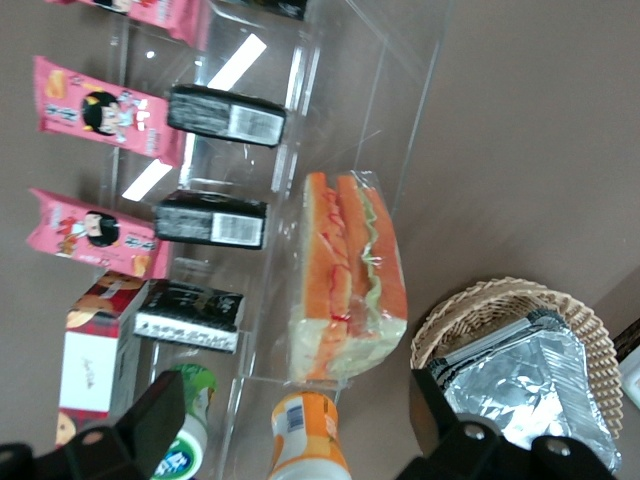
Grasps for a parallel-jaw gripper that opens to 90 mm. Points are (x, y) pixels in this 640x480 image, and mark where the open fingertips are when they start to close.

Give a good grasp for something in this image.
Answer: [[217, 248], [221, 179]]

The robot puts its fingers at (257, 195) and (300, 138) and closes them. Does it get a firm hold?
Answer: No

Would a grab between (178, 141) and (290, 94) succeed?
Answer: Yes

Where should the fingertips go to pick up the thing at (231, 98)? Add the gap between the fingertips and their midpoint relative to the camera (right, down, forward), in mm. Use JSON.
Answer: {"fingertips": [[229, 154], [238, 79]], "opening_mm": 52, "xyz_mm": [-63, -86, 269]}

